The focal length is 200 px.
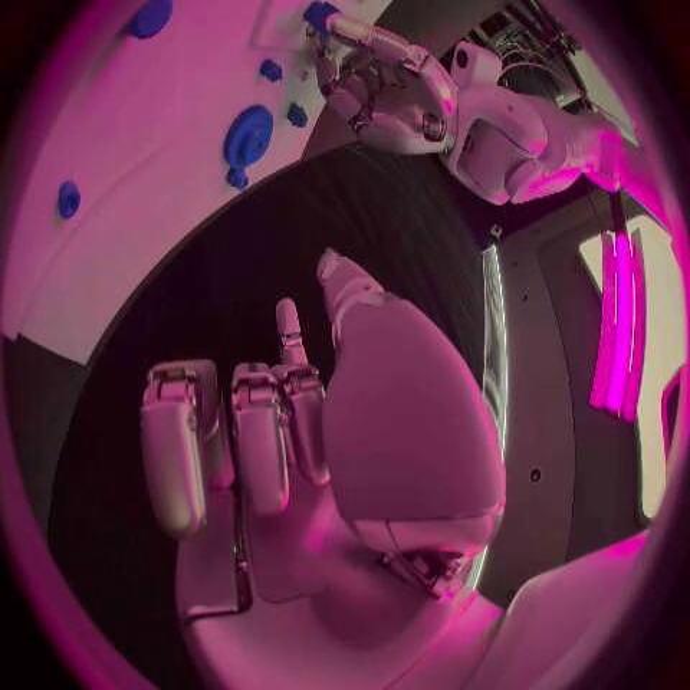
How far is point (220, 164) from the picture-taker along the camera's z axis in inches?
5.71

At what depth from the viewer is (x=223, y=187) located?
0.578ft

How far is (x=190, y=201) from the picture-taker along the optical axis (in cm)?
14.3

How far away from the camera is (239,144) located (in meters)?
0.135

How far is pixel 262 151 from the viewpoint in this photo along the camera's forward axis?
161 millimetres

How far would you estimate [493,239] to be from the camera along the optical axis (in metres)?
1.792

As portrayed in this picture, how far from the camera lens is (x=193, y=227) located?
0.573 feet

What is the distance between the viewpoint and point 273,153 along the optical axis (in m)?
0.210

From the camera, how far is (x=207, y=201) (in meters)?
0.169
